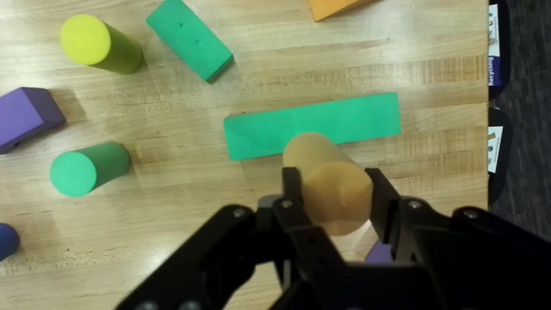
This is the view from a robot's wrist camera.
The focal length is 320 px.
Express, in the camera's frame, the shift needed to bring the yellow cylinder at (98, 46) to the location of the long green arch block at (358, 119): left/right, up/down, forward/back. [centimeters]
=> right: 21.0 cm, down: 5.4 cm, forward: 2.2 cm
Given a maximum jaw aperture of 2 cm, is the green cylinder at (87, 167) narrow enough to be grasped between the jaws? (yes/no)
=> no
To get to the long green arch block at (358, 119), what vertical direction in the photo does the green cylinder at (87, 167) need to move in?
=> up
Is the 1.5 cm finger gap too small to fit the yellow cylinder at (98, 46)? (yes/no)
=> yes
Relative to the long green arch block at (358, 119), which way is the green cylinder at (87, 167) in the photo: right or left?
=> left
